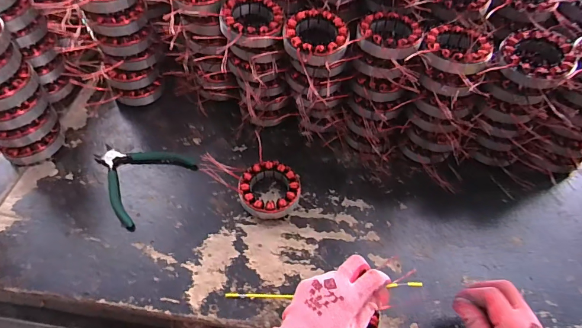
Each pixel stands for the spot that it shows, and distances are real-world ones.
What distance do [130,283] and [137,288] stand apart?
12 mm

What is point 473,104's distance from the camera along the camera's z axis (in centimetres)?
50.7

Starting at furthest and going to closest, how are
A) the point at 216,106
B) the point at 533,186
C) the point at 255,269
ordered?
1. the point at 216,106
2. the point at 533,186
3. the point at 255,269

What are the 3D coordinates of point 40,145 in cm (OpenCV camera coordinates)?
(-36.7, -2.6, 53.6)

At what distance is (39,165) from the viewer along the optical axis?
0.544m

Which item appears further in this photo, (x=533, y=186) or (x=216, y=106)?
(x=216, y=106)

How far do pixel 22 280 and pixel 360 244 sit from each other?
42.6 centimetres

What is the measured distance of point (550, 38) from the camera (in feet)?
1.541

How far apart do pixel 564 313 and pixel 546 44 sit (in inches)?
13.42

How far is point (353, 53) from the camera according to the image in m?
0.506

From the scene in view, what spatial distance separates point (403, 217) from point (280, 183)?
0.189 m

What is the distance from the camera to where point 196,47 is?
54.8cm

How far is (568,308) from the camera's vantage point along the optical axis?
448mm

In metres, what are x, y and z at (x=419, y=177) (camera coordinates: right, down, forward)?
(0.200, 0.022, 0.561)

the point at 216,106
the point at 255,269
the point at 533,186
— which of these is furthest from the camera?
the point at 216,106

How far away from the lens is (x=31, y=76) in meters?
0.492

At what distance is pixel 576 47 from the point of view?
459 millimetres

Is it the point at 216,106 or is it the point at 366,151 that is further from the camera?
the point at 216,106

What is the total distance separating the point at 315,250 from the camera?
48.8 centimetres

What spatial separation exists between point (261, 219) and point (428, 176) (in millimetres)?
264

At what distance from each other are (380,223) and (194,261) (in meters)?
0.262

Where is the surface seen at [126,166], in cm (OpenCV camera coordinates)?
(-25.1, 0.4, 55.7)
